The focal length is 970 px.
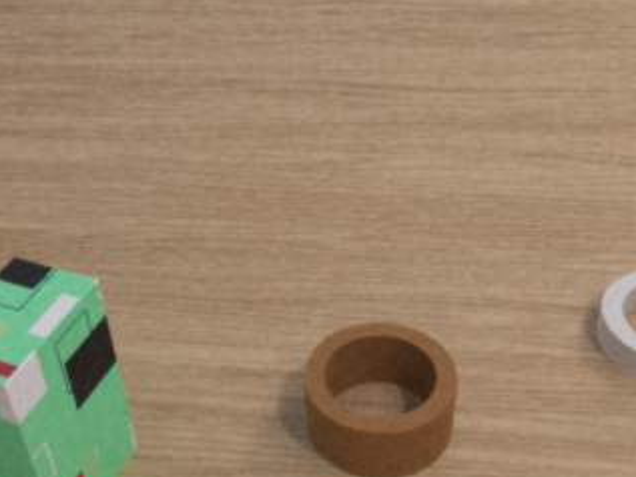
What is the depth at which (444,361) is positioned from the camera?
664 mm

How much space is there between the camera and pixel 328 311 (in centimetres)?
77.8

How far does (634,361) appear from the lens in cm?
70.8

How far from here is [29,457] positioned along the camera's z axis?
546 millimetres

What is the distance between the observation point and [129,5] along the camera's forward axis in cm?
123.3

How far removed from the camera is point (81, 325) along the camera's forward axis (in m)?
0.568

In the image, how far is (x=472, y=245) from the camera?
83.8cm

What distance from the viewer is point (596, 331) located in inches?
29.52
